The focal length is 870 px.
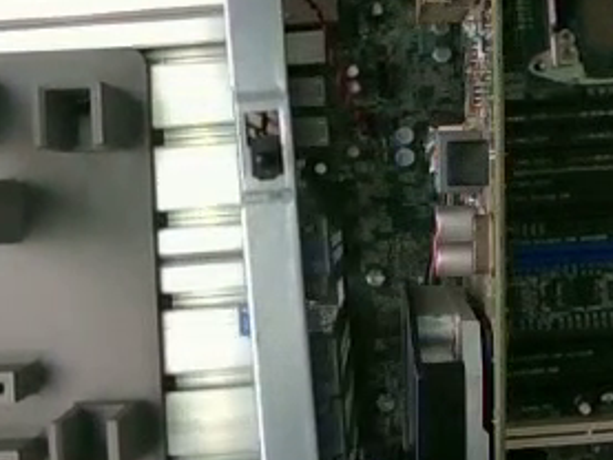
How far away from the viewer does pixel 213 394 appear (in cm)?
43.3

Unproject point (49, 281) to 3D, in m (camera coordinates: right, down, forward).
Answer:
(-0.122, 0.025, 0.435)

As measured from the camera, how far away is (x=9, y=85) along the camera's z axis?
43.4 centimetres

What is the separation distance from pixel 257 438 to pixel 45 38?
220 mm

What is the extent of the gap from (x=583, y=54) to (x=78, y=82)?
22.6 cm

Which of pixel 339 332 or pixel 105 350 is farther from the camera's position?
pixel 105 350

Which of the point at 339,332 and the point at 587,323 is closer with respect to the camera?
the point at 339,332

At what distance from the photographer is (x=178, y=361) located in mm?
435

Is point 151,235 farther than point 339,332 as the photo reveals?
Yes

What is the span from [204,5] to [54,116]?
0.089m

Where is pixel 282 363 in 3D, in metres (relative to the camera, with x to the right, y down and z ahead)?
(-0.007, 0.039, 0.258)

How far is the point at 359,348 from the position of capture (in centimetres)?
40.6

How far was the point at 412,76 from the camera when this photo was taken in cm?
39.8

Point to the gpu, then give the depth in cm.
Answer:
[459, 339], 13.9 cm

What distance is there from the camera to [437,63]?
1.301ft

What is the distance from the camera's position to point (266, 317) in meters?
0.258

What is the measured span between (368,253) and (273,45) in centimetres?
16.7

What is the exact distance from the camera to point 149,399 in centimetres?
43.2
